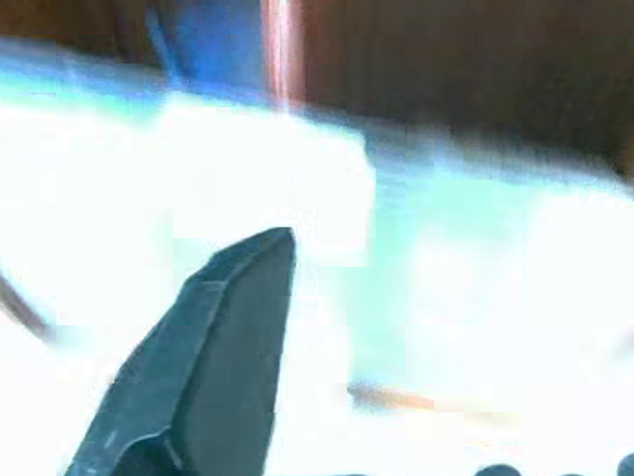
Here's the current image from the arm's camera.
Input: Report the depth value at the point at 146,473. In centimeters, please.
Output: 7.3 cm or so.
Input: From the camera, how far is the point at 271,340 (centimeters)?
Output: That's 10.5 cm.
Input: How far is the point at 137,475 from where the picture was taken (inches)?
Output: Depth: 2.9 in.
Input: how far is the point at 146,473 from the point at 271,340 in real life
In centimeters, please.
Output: roughly 3.5 cm
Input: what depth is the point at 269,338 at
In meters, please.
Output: Depth: 0.104 m.
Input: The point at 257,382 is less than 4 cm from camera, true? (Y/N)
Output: N
